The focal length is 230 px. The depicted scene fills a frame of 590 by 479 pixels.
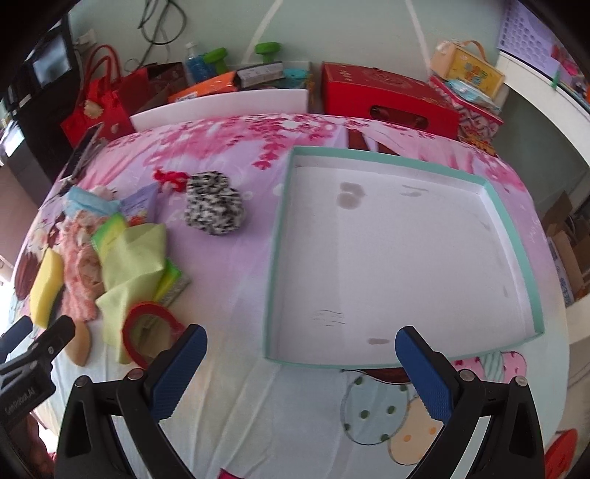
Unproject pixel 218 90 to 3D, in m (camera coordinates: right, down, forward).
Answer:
(-0.153, -0.323, 0.322)

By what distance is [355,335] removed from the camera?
0.168m

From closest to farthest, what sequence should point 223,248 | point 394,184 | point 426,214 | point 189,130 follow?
point 223,248, point 426,214, point 394,184, point 189,130

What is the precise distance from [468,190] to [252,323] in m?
0.330

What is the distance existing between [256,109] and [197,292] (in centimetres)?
35.8

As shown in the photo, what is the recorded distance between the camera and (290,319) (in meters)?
0.174

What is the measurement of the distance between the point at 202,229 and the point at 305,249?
9.7cm

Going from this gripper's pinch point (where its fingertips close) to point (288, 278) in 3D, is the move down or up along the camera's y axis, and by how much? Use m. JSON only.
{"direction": "up", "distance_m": 0.021}

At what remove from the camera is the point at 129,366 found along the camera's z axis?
146mm

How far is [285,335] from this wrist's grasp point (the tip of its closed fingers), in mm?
46

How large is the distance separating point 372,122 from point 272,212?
0.268 m

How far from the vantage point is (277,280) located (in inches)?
7.26

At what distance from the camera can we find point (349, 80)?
359mm

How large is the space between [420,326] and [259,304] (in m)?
0.139

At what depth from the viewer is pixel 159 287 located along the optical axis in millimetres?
162

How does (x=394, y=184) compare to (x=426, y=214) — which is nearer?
(x=426, y=214)

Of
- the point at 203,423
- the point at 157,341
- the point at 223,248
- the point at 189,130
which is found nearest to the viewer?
the point at 203,423

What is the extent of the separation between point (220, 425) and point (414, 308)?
0.612 feet

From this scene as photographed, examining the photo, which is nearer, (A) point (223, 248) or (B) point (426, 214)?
(A) point (223, 248)

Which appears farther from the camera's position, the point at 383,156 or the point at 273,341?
the point at 383,156

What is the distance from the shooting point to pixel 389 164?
0.247 m

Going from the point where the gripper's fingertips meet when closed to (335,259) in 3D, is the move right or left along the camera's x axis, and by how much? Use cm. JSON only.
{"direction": "right", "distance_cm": 3.1}

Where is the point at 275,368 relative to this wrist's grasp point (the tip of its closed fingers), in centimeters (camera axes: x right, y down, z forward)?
(-1.9, 4.5, 2.8)

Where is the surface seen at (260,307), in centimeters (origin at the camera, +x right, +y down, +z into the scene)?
(-3.1, 3.8, 18.0)

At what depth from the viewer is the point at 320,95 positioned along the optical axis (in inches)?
17.58

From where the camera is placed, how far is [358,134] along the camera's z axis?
305 millimetres

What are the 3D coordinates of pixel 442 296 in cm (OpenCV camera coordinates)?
(13.5, 3.4, 18.1)
